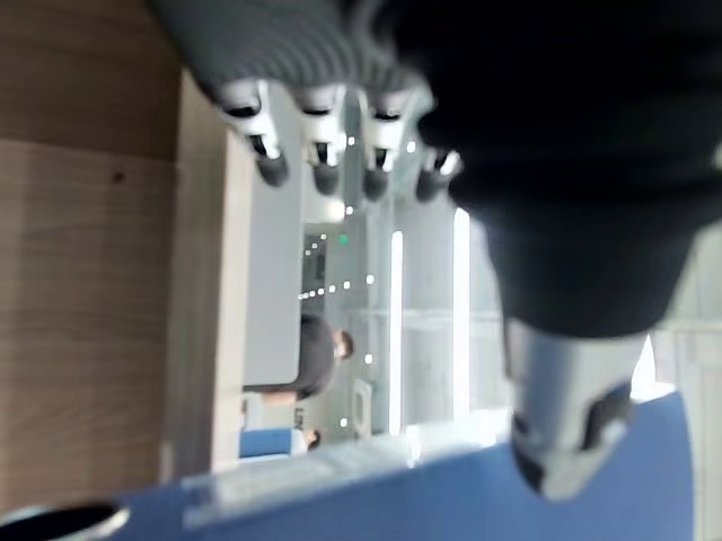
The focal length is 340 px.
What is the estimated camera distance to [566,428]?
0.074 metres

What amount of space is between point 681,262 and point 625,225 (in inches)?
0.44

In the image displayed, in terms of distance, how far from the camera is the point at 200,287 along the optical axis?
0.145m

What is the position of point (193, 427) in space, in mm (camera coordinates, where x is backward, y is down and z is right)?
(-144, 64, -75)

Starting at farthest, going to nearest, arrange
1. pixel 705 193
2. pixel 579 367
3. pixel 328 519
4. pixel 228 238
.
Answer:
pixel 228 238 > pixel 328 519 > pixel 579 367 > pixel 705 193

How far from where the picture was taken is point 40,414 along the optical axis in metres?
0.287

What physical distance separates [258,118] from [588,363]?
0.100 metres

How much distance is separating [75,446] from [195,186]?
0.976 feet

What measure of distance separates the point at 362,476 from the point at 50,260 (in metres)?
0.350

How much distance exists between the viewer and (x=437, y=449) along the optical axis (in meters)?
0.108

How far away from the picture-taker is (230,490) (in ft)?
0.317

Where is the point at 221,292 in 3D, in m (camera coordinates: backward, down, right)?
(-0.142, 0.006, -0.062)

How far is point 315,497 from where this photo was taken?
9.1cm

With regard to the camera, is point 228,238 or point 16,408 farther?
point 16,408

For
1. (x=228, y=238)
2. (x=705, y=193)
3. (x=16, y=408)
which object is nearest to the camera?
(x=705, y=193)

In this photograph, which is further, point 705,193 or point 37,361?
point 37,361

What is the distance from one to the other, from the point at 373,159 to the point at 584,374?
0.380ft

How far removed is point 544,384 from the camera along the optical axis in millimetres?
69

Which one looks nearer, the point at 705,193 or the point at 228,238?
the point at 705,193

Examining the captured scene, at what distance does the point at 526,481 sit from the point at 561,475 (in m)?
0.021

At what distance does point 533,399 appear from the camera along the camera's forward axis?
0.073 m

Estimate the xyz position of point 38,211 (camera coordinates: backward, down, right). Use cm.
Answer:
(-29.7, -5.7, -28.9)

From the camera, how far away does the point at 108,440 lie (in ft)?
0.992
